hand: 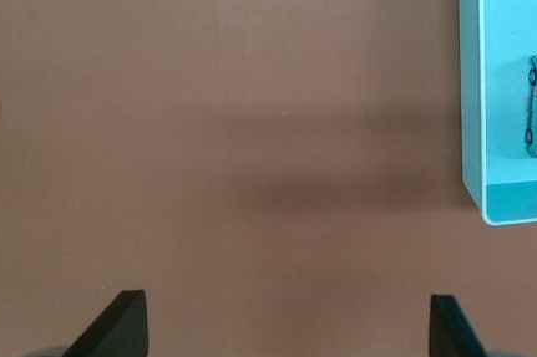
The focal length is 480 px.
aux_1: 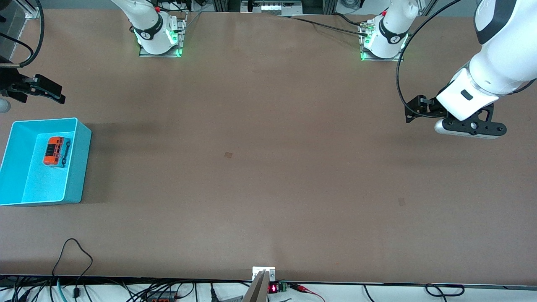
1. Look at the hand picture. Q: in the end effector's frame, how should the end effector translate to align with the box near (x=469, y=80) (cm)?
17.6 right, then 7.3 up
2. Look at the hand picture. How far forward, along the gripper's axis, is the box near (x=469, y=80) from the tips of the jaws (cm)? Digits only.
38.6
